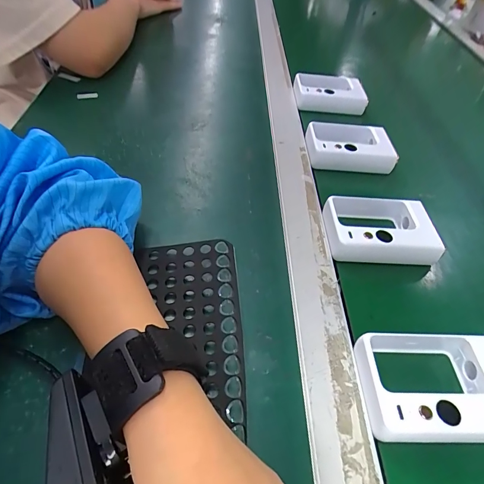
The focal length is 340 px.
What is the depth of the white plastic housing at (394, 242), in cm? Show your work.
Opposite edges: (325, 230), (439, 235)
True size ~ 10.5 cm
Size in pixels = sqrt((439 - 325)**2 + (235 - 230)**2) = 114 px
Distance = focal length * true size / size in pixels = 340 * 10.5 / 114 = 31.3 cm
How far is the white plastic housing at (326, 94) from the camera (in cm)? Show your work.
Opposite edges: (293, 91), (367, 97)
True size ~ 10.7 cm
Size in pixels = sqrt((367 - 293)**2 + (97 - 91)**2) = 74 px
Distance = focal length * true size / size in pixels = 340 * 10.7 / 74 = 49.2 cm
